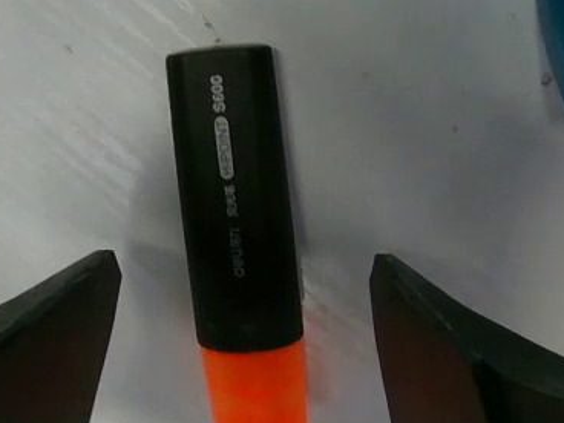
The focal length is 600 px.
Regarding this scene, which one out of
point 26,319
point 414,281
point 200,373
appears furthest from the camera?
point 200,373

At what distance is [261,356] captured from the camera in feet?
0.484

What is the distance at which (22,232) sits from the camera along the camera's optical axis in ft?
0.513

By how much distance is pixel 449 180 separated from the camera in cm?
14.7

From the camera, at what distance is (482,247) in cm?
15.3

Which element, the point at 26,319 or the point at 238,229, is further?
the point at 238,229

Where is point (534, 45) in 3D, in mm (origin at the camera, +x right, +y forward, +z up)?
(56, 134, 37)

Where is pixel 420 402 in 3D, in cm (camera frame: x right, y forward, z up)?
(2.3, 10.3, -3.2)

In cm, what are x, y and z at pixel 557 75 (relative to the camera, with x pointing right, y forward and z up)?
(5.7, 12.4, 2.8)

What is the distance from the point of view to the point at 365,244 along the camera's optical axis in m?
0.154

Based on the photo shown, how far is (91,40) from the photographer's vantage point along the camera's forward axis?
137 millimetres

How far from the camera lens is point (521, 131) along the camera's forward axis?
14.2 centimetres

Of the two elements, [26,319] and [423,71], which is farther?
[423,71]

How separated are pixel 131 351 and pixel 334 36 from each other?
0.334ft

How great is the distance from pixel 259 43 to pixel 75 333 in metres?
0.074

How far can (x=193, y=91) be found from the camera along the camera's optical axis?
0.427ft

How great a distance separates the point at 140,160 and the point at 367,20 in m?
0.063

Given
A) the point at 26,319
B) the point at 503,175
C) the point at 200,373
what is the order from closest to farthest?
the point at 26,319
the point at 503,175
the point at 200,373

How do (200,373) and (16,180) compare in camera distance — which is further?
(200,373)

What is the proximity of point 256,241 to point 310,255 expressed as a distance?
0.022 m

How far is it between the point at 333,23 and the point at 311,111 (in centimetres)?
2.0

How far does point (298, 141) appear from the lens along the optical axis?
0.473 feet

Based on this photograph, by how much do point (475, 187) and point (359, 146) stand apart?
0.030m
